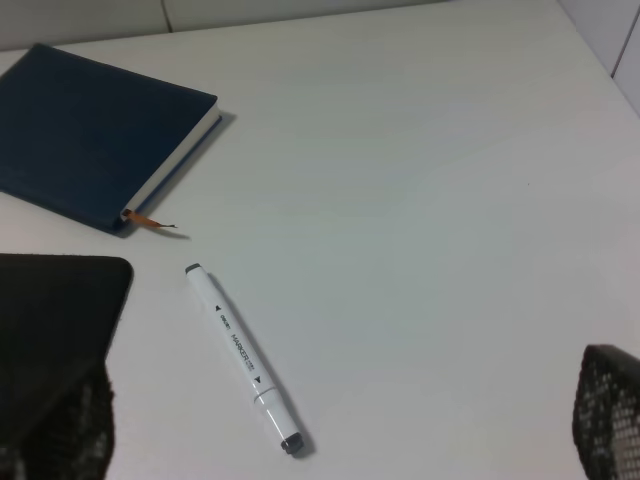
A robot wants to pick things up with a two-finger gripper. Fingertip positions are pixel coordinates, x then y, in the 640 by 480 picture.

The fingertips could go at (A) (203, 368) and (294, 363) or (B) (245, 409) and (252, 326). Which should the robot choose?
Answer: A

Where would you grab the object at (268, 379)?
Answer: [[216, 366], [266, 341]]

